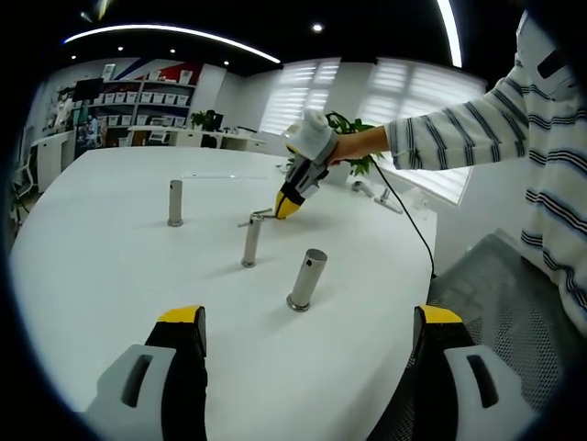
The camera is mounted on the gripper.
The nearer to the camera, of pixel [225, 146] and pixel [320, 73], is pixel [320, 73].
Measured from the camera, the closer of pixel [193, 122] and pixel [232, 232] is pixel [232, 232].
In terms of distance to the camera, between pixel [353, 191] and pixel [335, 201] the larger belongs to pixel [353, 191].
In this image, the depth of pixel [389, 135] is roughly 274 mm.
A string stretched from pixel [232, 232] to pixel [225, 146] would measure 3937 mm.
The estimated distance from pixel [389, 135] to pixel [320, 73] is 3632 mm.
